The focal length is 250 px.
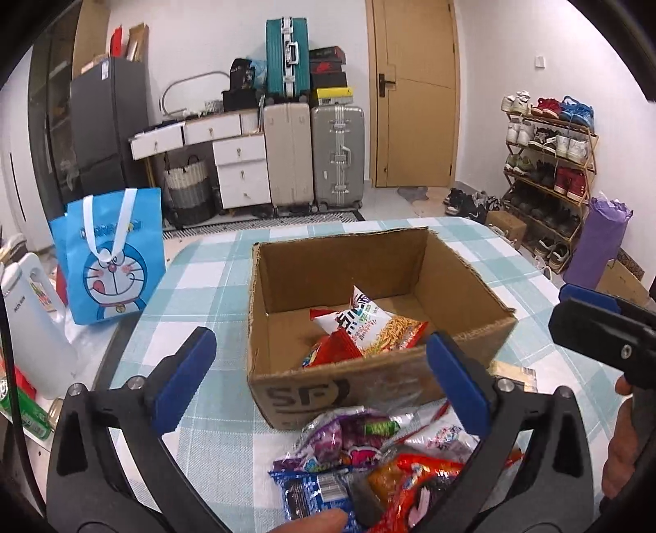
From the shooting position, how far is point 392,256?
0.331m

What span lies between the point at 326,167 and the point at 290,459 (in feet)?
6.053

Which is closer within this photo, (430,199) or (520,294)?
(520,294)

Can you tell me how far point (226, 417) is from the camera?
0.752 feet

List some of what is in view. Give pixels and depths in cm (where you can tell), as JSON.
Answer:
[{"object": "white kettle", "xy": [29, 320]}, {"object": "blue cartoon bag", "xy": [111, 258], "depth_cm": 42.0}, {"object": "open brown cardboard box", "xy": [369, 386], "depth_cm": 16.9}, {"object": "white noodle-snack bag", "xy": [369, 324]}, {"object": "red crisp bag", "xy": [332, 353]}]

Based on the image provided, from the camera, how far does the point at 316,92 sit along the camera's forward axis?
165.3 cm

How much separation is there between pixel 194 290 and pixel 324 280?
10.18 inches

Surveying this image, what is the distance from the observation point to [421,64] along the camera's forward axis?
81.60 inches

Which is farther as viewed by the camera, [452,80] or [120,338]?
[452,80]

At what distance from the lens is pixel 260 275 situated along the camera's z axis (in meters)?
0.294

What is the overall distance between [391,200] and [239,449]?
239.6 centimetres

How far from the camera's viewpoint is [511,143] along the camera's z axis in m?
1.421

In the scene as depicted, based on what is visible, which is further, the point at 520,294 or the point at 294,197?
the point at 294,197

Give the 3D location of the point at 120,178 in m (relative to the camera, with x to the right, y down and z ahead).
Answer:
(-1.691, -0.662, 1.559)

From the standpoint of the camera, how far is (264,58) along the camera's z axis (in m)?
1.670

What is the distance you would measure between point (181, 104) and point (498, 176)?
3277 mm

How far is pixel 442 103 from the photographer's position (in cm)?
233.7

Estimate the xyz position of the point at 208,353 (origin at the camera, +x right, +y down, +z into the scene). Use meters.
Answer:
(-0.049, 0.043, 0.098)
